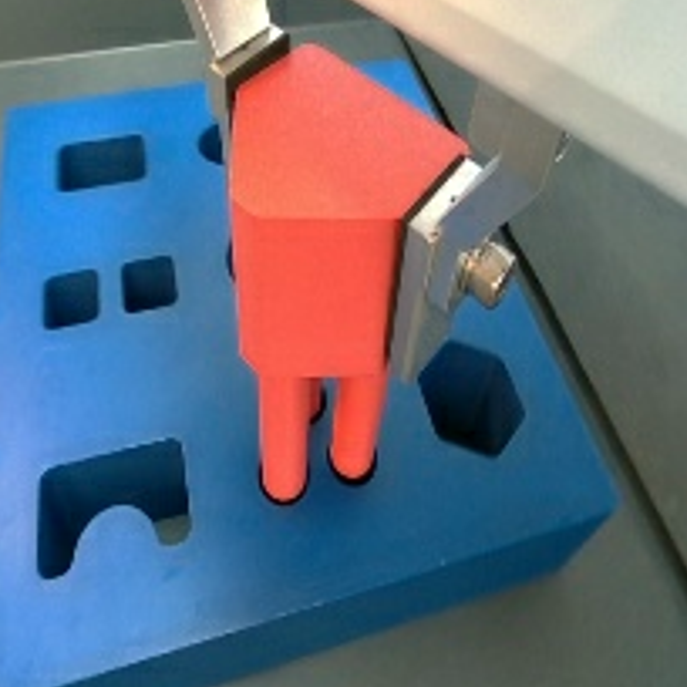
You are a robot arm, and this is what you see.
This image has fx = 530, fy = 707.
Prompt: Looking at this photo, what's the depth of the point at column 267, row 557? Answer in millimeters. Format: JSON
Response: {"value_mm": 174}

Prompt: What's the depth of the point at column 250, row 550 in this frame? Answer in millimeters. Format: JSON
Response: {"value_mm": 174}

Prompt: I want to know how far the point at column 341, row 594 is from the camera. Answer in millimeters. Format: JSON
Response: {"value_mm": 172}

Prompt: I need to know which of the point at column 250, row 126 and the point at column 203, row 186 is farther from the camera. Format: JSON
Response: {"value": "point at column 203, row 186"}

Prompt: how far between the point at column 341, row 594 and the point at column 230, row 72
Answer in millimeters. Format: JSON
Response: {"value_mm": 123}

